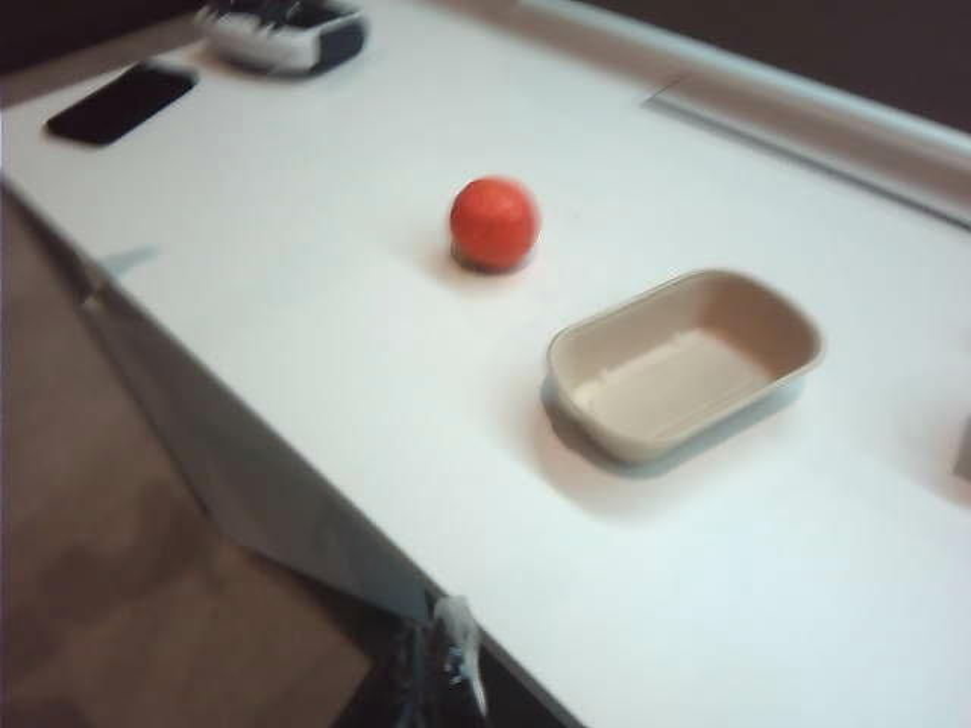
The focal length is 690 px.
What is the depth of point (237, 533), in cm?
114.7
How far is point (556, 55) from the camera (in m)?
0.868
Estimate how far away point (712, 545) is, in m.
0.415
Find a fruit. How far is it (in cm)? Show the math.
Position in the image: (495, 222)
Edges: (448, 225), (539, 225)
Size in the image = 539 - 448 = 91 px
Physical size: about 7.4 cm
Distance = focal length * physical size / size in the image = 690 * 7.4 / 91 = 56.1 cm
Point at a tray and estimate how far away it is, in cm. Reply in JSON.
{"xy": [686, 361], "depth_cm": 51.3}
